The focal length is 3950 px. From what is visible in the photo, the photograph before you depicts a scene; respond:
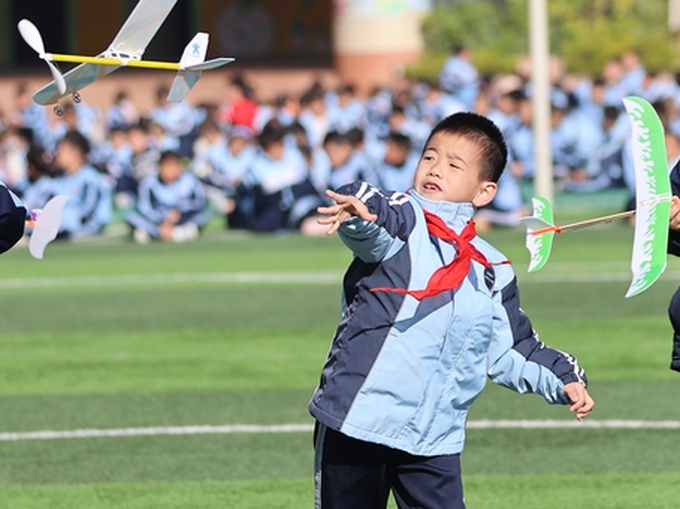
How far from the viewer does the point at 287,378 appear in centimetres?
1973

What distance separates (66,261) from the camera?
104ft

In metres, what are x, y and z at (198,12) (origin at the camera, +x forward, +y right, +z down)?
(71.12, -2.56, -4.36)

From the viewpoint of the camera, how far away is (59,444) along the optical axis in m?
16.7

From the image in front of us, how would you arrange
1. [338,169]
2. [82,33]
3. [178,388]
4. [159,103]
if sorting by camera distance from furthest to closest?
[82,33] → [159,103] → [338,169] → [178,388]

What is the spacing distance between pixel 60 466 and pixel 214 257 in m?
15.9

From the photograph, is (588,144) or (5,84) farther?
(5,84)

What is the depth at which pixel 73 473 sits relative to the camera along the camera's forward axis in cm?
1551

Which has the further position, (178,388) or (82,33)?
(82,33)

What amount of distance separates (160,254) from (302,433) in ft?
51.8

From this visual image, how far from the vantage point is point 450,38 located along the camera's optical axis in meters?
50.5

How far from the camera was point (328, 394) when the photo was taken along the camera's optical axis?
929 cm

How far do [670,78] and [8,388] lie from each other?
2724 cm

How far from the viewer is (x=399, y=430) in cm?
920

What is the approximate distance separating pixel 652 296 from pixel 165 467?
975cm

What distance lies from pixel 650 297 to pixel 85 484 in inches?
400

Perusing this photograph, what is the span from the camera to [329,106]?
47884 mm

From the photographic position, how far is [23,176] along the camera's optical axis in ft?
145

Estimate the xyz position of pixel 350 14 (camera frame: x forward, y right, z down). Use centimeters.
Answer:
(5266, 14, -321)

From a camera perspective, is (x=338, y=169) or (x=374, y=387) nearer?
(x=374, y=387)

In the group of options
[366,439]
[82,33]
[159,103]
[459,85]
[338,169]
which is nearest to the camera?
[366,439]

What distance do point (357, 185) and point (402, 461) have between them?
859 millimetres

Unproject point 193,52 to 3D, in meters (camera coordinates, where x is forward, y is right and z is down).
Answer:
(9.41, -0.35, -0.48)
